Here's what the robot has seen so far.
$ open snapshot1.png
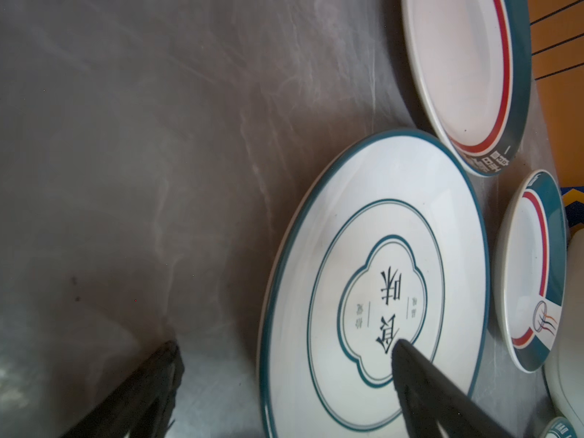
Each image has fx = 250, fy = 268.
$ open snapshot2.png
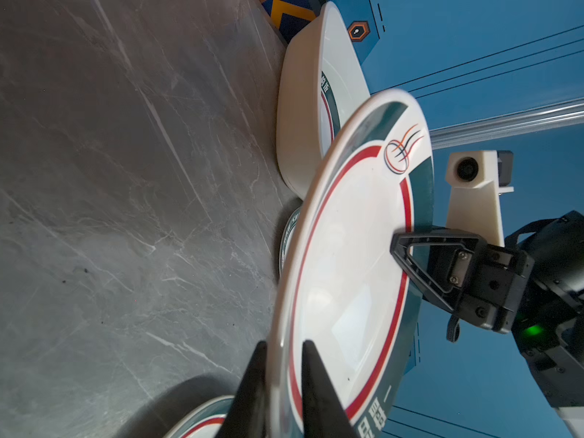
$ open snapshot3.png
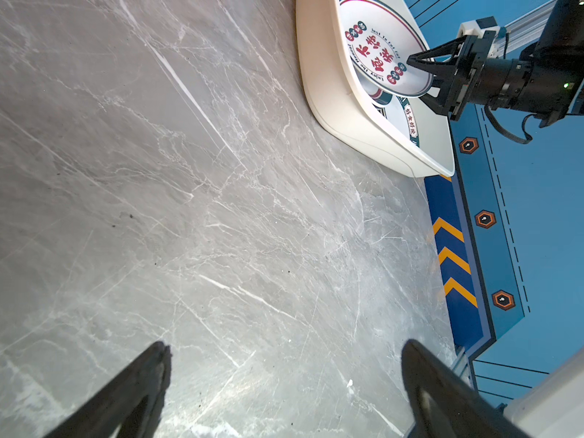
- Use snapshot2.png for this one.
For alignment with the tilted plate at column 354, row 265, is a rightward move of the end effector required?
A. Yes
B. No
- A. Yes
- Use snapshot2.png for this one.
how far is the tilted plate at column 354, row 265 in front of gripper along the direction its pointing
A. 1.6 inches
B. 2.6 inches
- B. 2.6 inches
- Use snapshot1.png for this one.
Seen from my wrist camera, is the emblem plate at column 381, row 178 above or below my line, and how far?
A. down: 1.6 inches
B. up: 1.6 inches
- B. up: 1.6 inches
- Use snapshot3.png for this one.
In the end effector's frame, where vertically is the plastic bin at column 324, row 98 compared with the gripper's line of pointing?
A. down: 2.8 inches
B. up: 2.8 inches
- B. up: 2.8 inches
